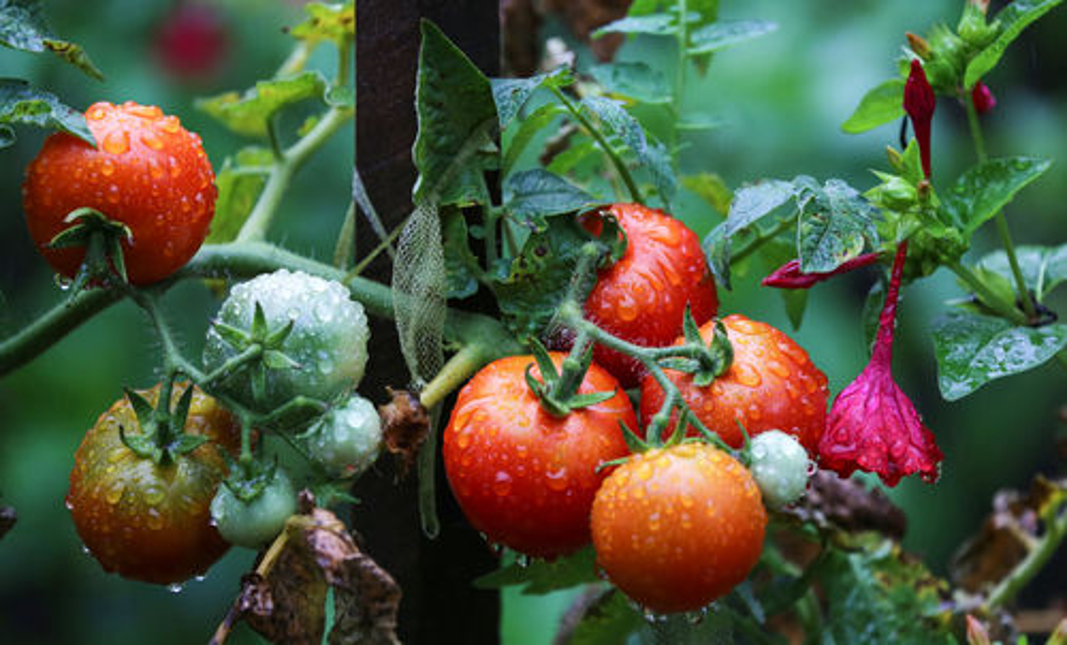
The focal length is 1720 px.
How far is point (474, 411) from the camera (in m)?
0.51
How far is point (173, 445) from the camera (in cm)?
51.0
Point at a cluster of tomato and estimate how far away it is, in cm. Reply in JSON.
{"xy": [250, 359], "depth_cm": 49.5}
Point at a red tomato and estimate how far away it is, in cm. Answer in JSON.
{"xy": [530, 458], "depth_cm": 50.2}
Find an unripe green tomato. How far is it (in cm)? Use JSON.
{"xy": [304, 344], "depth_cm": 51.1}
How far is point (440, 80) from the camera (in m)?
0.54
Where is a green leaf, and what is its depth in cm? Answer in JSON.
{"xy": [453, 124], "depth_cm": 54.9}
